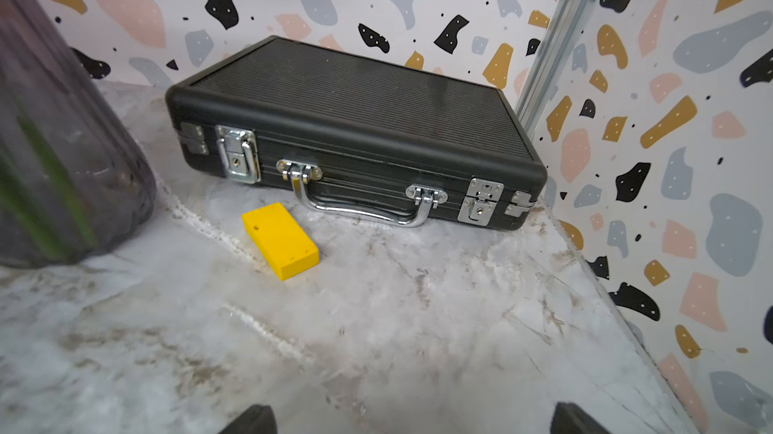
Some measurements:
Along the gripper's pointing direction, the purple vase at pixel [68, 172] lies ahead of the fingertips by 4 in.
For the fingers to line up with the yellow block at pixel [280, 240], the hand should shift 4 in to the left.
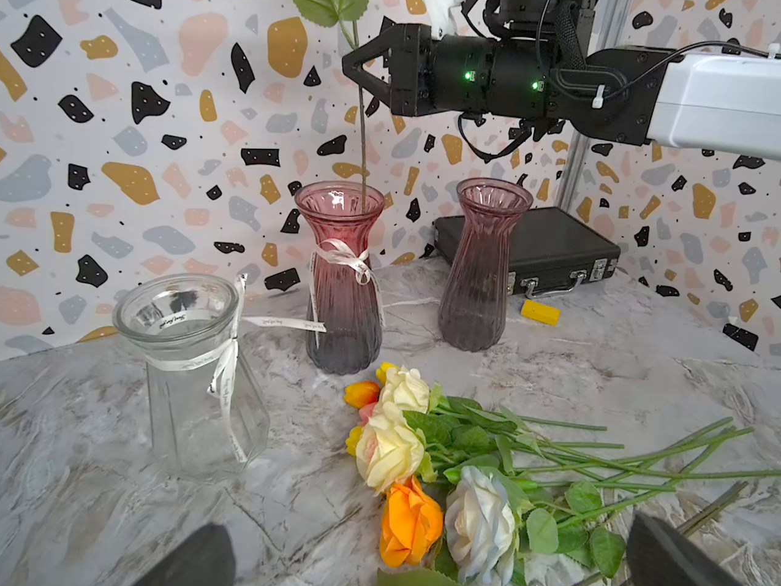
Along the gripper's pointing direction, the ribbon bow at pixel [343, 254] lies ahead of the fingertips by 14 in.
For the fingers to line up with the ribbon bow at pixel [343, 254], the hand should shift 4 in to the left.
